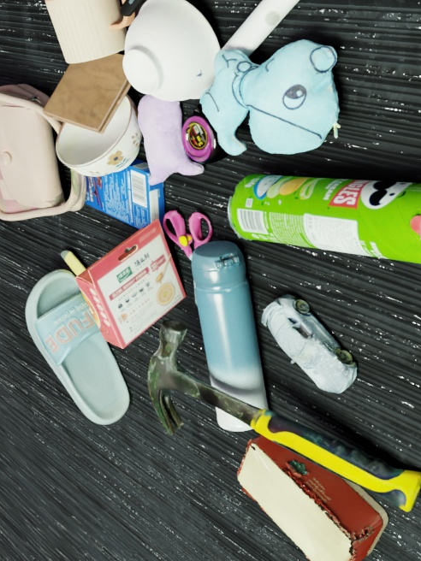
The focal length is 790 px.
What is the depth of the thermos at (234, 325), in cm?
91.3
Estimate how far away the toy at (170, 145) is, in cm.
90.7
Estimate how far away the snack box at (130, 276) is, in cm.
96.2
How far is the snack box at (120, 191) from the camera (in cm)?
102.0
